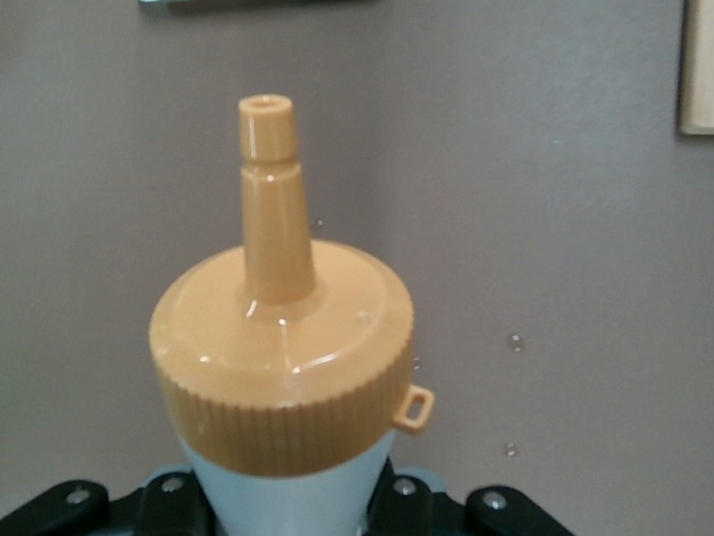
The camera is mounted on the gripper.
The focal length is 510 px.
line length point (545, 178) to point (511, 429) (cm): 16.5
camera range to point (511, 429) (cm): 33.8
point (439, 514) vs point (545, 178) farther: point (545, 178)
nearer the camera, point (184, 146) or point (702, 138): point (702, 138)
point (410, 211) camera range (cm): 35.1
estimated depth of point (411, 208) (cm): 35.0
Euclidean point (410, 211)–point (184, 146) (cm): 18.2
